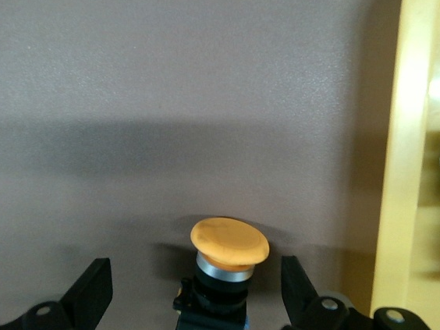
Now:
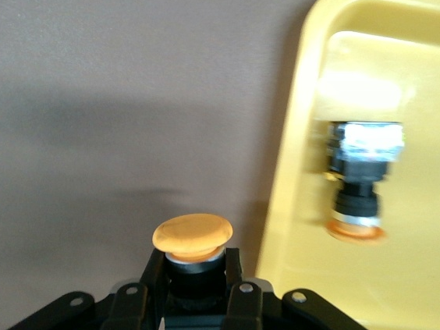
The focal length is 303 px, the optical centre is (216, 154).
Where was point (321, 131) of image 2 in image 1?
[432, 146]
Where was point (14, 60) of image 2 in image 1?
[27, 101]
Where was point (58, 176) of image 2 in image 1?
[87, 236]
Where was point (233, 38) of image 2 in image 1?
[291, 37]
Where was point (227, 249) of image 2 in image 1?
on the gripper
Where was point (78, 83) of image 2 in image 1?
[101, 119]
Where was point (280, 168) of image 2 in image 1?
[386, 209]
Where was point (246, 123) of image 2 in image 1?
[321, 147]
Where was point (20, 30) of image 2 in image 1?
[31, 65]
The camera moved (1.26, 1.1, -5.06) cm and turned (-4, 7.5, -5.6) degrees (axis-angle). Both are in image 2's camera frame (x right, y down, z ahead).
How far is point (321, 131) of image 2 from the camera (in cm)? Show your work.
Same point in image 1: (432, 146)
Lens distortion: small
Without the rotation = (432, 146) rotated by (4, -7.5, 5.6) degrees = (378, 144)
Parallax in x = 378 − 321 = 57 px
Pixels from centre = 378 − 216 = 162 px
Depth = (focal length × move right − pixels from centre × move ahead) / parallax = (303 × 1.26 − 162 × (-5.06)) / 57 = (381.78 − (-819.72)) / 57 = 1201.5 / 57 = 21.1 cm
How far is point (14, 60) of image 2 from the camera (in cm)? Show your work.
Same point in image 1: (27, 101)
Lens distortion: small
Without the rotation = (27, 101) rotated by (4, -7.5, 5.6) degrees = (-29, 50)
Parallax in x = -29 − 14 = -43 px
Pixels from centre = -29 − 216 = -245 px
Depth = (focal length × move right − pixels from centre × move ahead) / parallax = (303 × 1.26 − (-245) × (-5.06)) / (-43) = (381.78 − 1239.7) / (-43) = -857.92 / (-43) = 20.0 cm
